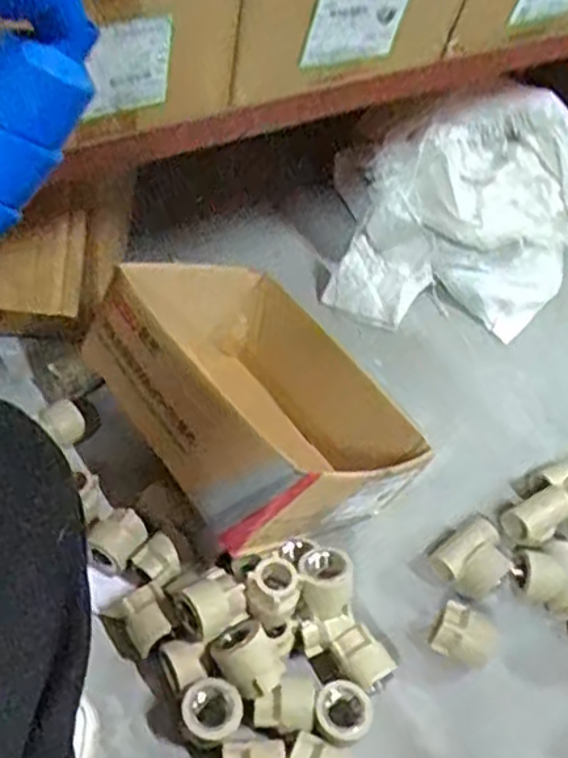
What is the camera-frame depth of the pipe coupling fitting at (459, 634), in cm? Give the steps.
Edge pixels: (436, 620), (495, 650)
True size across the view ~ 5.8 cm
Size in pixels = sqrt((495 - 436)**2 + (650 - 620)**2) = 66 px
Focal length ~ 780 px
Depth = focal length * true size / size in pixels = 780 * 5.8 / 66 = 68.5 cm
